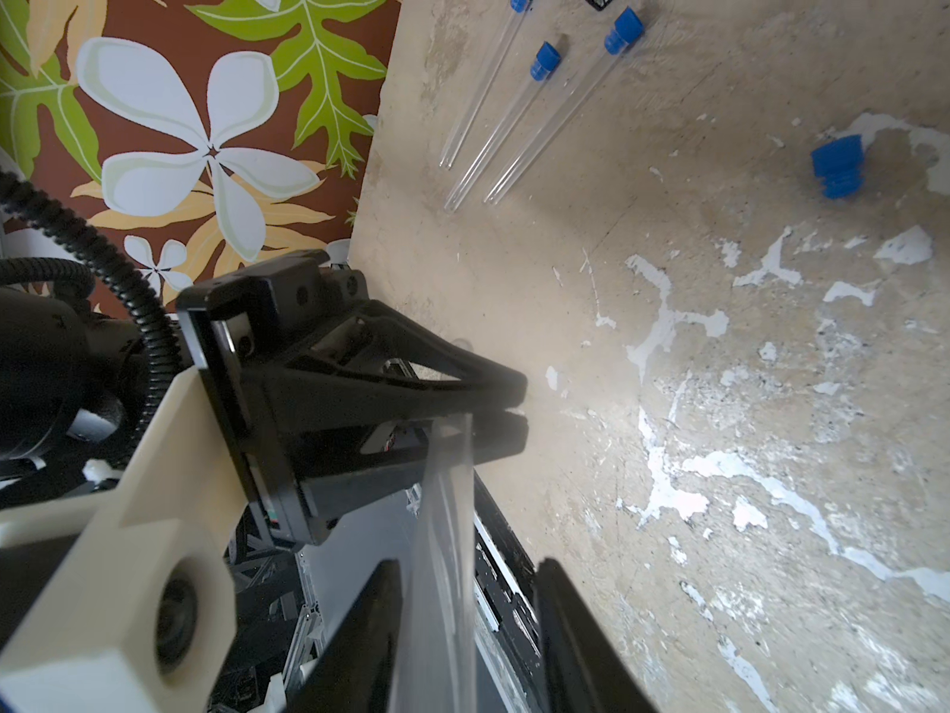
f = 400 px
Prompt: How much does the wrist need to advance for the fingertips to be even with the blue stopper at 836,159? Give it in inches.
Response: 4.8

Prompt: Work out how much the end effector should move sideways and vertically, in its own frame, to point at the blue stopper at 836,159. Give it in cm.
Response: right 15.3, up 8.2

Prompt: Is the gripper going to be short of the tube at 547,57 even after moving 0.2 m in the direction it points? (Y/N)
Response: Y

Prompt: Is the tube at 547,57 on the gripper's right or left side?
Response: right

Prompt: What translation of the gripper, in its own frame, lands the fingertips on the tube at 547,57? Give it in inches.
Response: right 2.3, up 5.5, forward 11.5

